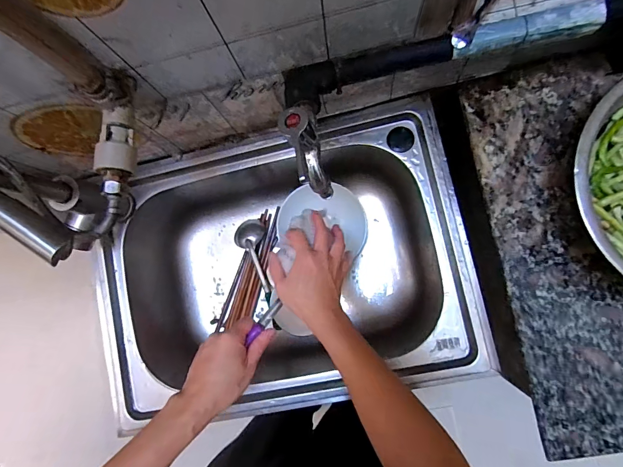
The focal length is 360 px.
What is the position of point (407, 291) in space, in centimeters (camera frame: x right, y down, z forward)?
(16.4, 10.0, 61.5)

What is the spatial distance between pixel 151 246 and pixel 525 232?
1.894ft

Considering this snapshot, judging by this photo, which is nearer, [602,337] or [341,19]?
[341,19]

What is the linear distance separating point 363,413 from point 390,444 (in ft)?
0.118

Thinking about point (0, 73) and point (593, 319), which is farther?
point (593, 319)

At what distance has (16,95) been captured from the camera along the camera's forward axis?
39.6 centimetres

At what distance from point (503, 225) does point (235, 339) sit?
361mm

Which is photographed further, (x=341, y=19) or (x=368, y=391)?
(x=368, y=391)

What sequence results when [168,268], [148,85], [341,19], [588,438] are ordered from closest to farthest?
1. [341,19]
2. [148,85]
3. [588,438]
4. [168,268]

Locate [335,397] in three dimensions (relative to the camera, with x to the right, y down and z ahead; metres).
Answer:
(0.031, 0.216, 0.474)

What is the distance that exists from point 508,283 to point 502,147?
0.583 ft

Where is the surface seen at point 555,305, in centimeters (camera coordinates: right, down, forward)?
(30.3, 8.9, 44.4)

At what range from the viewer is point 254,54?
348 millimetres

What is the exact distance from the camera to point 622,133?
419 mm

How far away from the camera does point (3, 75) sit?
0.379m

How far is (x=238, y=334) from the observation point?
39.9 centimetres

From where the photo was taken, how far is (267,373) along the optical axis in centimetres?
63.9

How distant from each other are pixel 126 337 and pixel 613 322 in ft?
2.146

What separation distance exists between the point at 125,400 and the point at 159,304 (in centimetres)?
16.6

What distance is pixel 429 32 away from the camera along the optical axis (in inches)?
14.39

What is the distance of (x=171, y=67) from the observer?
343 millimetres

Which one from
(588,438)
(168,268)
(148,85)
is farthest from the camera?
(168,268)

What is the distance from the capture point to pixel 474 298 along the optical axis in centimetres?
46.9
